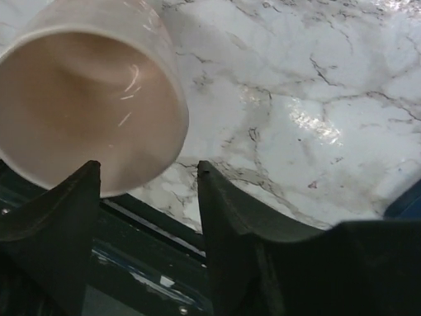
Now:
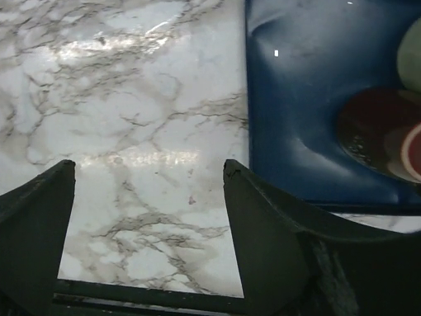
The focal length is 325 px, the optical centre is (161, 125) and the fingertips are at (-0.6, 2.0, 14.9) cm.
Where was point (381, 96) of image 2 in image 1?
out of view
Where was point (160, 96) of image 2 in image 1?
[381, 63]
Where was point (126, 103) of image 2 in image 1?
[331, 46]
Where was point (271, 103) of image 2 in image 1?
out of view
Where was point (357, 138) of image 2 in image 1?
out of view
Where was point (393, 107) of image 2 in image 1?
out of view
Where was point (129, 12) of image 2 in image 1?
out of view
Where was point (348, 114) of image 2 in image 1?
out of view
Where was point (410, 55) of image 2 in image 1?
out of view
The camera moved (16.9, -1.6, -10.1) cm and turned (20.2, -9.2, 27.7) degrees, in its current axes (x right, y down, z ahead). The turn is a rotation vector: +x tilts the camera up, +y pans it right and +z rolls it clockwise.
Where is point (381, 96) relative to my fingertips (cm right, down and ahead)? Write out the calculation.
In image 1: out of view, so can't triangulate
Depth: about 24.8 cm
Right of the camera: about 17.0 cm
Down from the camera: about -2.2 cm
Offset = (right, down, depth) - fingertips = (17.0, -2.2, 24.8) - (-0.6, 2.0, 14.9) = (17.6, -4.2, 9.9) cm
Would the fingertips close on that exact spot? no
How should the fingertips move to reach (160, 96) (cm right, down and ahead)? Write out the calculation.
In image 1: (381, 63)
Lens distortion: small
Corrected for the turn = (381, 63) rotated by (-20.2, 9.2, -27.7) degrees = (415, 60)
Disparity in x = 415 - 160 = 255 px
Pixels from centre = 415 - 161 = 254 px
Depth = (focal length * move right - pixels from centre * move ahead) / disparity = (325 * 16.9 - 254 * (-10.1)) / 255 = (5492.5 - (-2565.4)) / 255 = 8057.9 / 255 = 31.6 cm
Right of the camera = (x - centre x) * depth / focal length = (160 - 161) * 31.6 / 325 = -0.1 cm
Down from the camera = (y - centre y) * depth / focal length = (96 - 125) * 31.6 / 325 = -2.8 cm
Offset = (right, down, depth) - fingertips = (-0.1, -2.8, 31.6) - (-0.6, 2.0, 14.9) = (0.5, -4.8, 16.7) cm
Would the fingertips close on that exact spot? no
